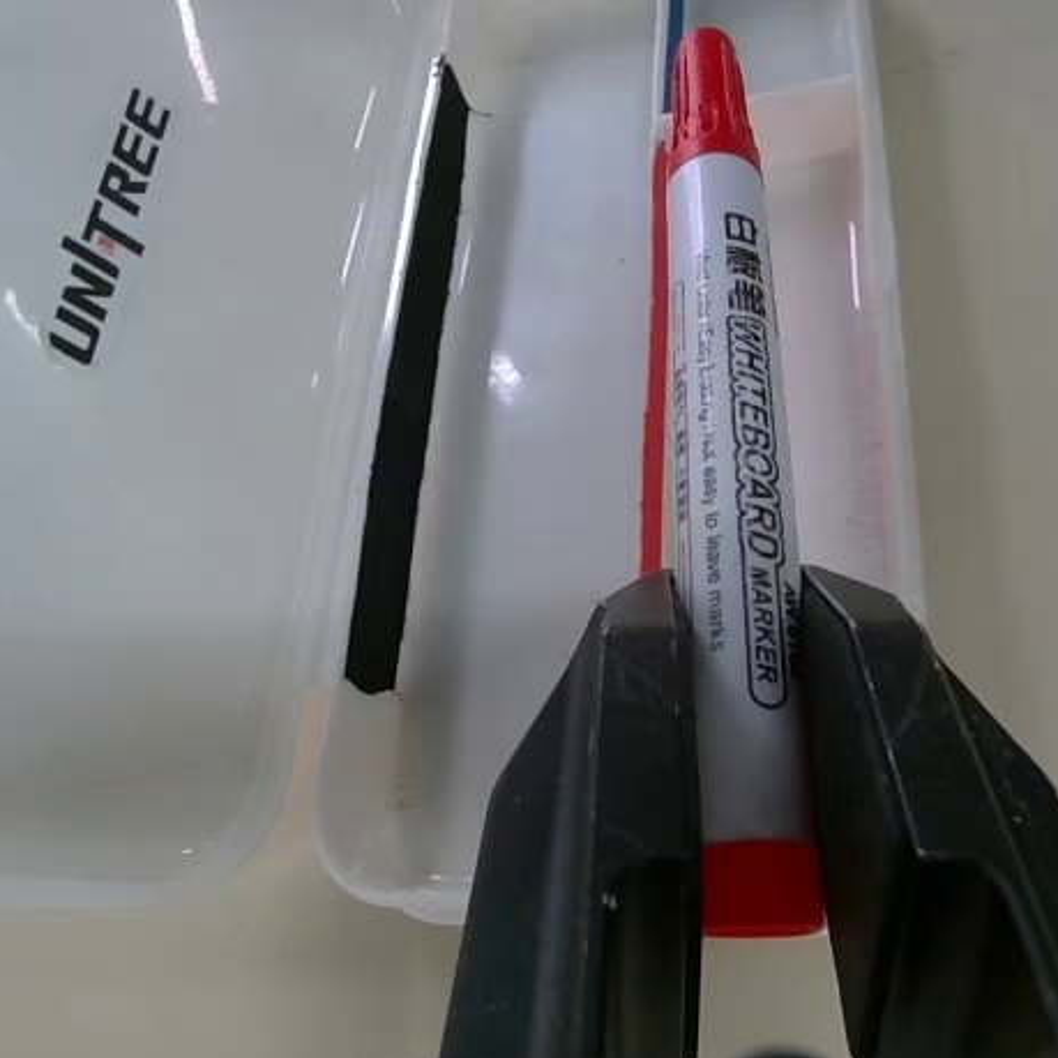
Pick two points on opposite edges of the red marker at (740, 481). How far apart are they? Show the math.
Physical size ≈ 1.3 cm
Endpoints: (672, 487), (791, 477)
Size in the image = √((791 − 672)² + (487 − 477)²) = 119 px
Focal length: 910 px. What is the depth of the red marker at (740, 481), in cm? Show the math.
Distance from the camera = focal length × physical size / size in the image = 910 × 1.3 / 119 = 9.9 cm
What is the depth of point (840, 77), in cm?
17.3
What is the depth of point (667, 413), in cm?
11.9
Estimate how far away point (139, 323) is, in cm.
14.4
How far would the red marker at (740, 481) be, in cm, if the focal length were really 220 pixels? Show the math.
Distance from the camera = focal length × physical size / size in the image = 220 × 1.3 / 119 = 2.4 cm
